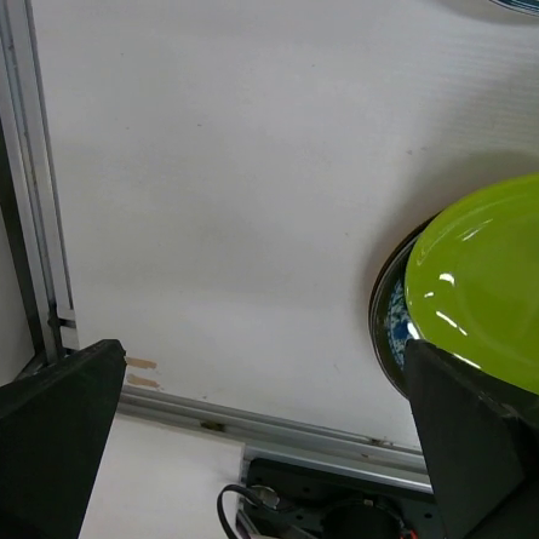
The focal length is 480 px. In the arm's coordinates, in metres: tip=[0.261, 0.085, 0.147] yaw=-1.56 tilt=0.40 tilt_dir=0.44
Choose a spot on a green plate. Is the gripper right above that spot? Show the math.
Green plate: at (534, 277)
Going straight down, the gripper lands at: (309, 208)
Offset right in the image ~ 0.123 m
Offset up in the image ~ -0.029 m
Image right, in the arm's axes = (cos(yaw), sin(yaw)) = (cos(-1.56), sin(-1.56)) = (0.011, -1.000)
Image up, in the arm's axes = (-sin(yaw), cos(yaw)) = (1.000, 0.011)
Move = offset right * image right + offset up * image up = 0.123 * (0.011, -1.000) + (-0.029) * (1.000, 0.011) = (-0.028, -0.123) m
New position = tip + move = (0.261, 0.085) + (-0.028, -0.123) = (0.233, -0.038) m
Length of the move = sqrt((-0.028)**2 + (-0.123)**2) = 0.126 m
Lined up (within 0.02 m)? 0.126 >= 0.02, so no
